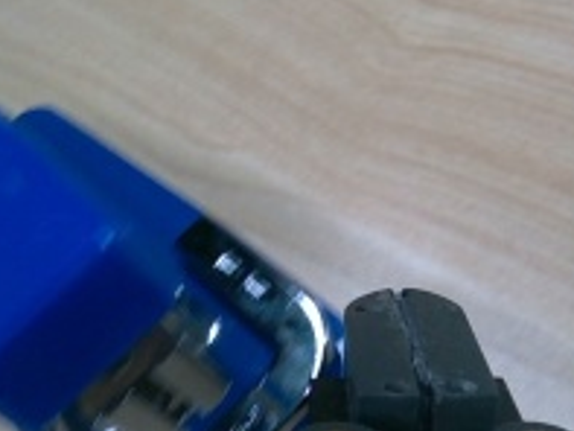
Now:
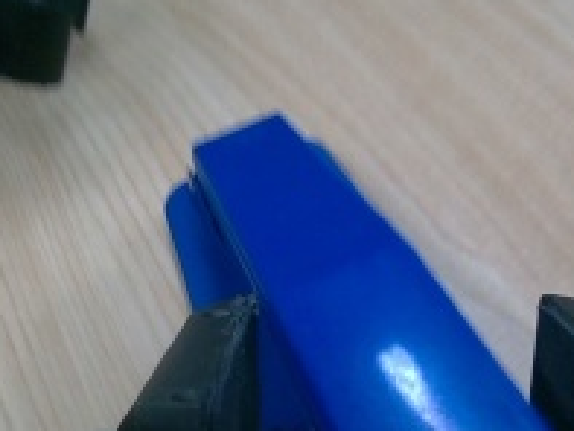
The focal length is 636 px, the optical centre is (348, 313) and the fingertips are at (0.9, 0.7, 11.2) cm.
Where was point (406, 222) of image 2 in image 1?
[159, 145]
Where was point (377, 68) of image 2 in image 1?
[114, 16]
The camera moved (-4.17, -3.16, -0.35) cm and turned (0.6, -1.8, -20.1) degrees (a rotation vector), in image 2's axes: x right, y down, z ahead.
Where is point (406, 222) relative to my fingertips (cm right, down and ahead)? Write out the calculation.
In image 1: (159, 145)
Lens distortion: small
With the camera's turn undone = (159, 145) rotated by (-0.6, 1.8, 20.1) degrees = (248, 103)
Parallax in x = 248 - 406 = -158 px
Pixels from centre = 248 - 348 = -100 px
Depth = (focal length * move right - pixels from centre * move ahead) / parallax = (636 * (-4.17) - (-100) * (-0.35)) / (-158) = (-2652.12 - 35) / (-158) = -2687.12 / (-158) = 17.0 cm
Right of the camera = (x - centre x) * depth / focal length = (406 - 348) * 17.0 / 636 = 1.6 cm
Down from the camera = (y - centre y) * depth / focal length = (222 - 313) * 17.0 / 636 = -2.4 cm
Offset = (right, down, depth) - fingertips = (1.6, -2.4, 17.0) - (0.9, 0.7, 11.2) = (0.7, -3.1, 5.8) cm
Between the fingers? no
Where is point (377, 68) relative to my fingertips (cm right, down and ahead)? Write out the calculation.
In image 1: (114, 16)
Lens distortion: small
With the camera's turn undone = (114, 16) rotated by (-0.6, 1.8, 20.1) degrees = (250, -32)
Parallax in x = 250 - 377 = -127 px
Pixels from centre = 250 - 348 = -98 px
Depth = (focal length * move right - pixels from centre * move ahead) / parallax = (636 * (-4.17) - (-98) * (-0.35)) / (-127) = (-2652.12 - 34.3) / (-127) = -2686.42 / (-127) = 21.2 cm
Right of the camera = (x - centre x) * depth / focal length = (377 - 348) * 21.2 / 636 = 1.0 cm
Down from the camera = (y - centre y) * depth / focal length = (68 - 313) * 21.2 / 636 = -8.2 cm
Offset = (right, down, depth) - fingertips = (1.0, -8.2, 21.2) - (0.9, 0.7, 11.2) = (0.1, -8.9, 10.0) cm
Between the fingers? no
